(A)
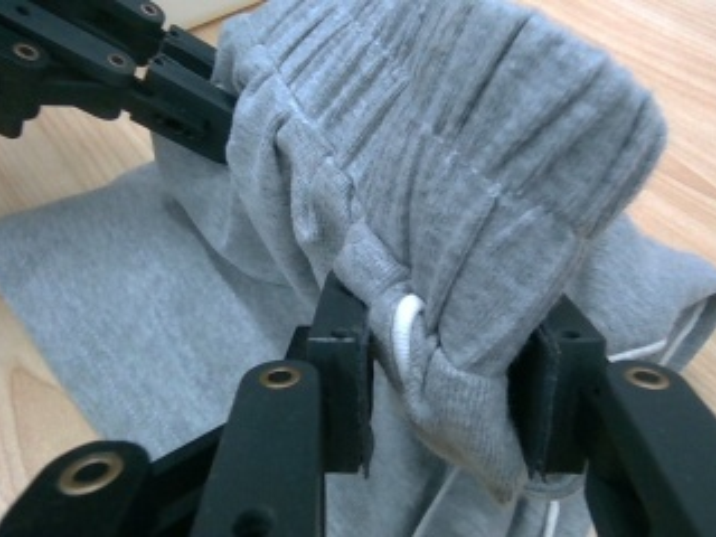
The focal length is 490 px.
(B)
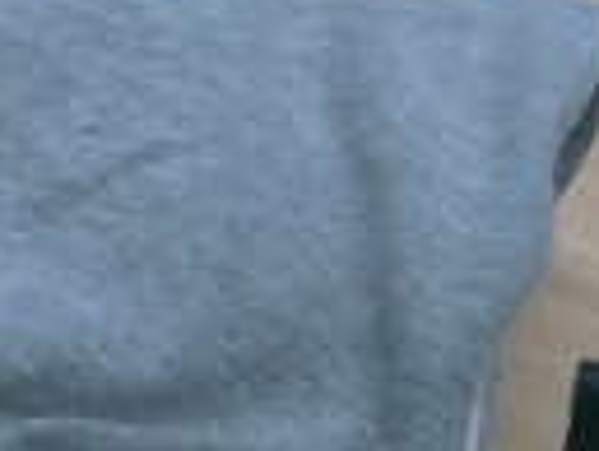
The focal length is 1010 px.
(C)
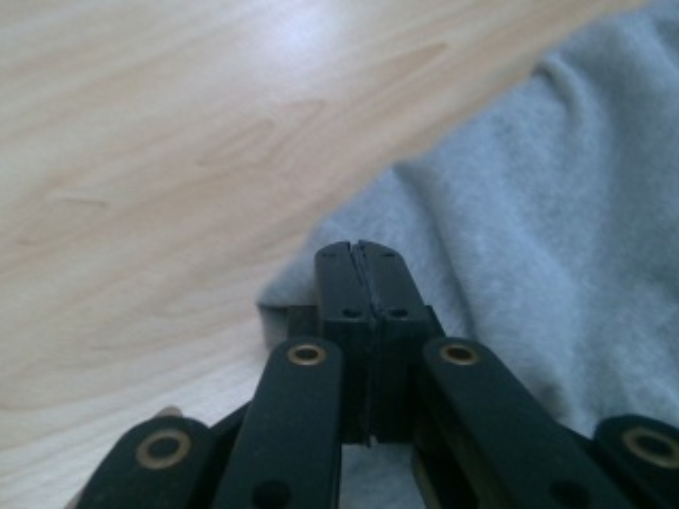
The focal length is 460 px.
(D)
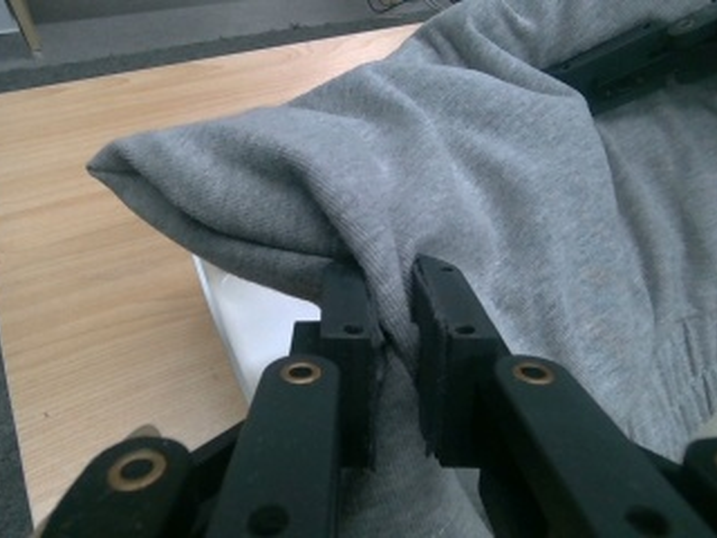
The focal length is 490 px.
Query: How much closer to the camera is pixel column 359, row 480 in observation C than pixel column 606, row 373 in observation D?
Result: 37 millimeters
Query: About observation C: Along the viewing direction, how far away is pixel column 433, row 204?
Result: 173 millimeters
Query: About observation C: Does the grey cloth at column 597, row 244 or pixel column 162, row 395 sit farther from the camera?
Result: the grey cloth at column 597, row 244
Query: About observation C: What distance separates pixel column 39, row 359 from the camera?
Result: 137 millimeters
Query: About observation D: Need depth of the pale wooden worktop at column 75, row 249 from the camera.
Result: 320 millimeters
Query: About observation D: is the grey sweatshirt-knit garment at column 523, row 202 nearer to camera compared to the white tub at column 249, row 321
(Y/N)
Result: Y
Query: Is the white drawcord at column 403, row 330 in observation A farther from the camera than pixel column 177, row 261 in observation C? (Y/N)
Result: N
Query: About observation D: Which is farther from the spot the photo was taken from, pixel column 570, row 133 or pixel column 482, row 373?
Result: pixel column 570, row 133
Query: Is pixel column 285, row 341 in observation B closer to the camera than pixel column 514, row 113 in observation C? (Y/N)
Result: Y
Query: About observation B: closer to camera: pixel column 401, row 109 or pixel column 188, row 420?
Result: pixel column 188, row 420
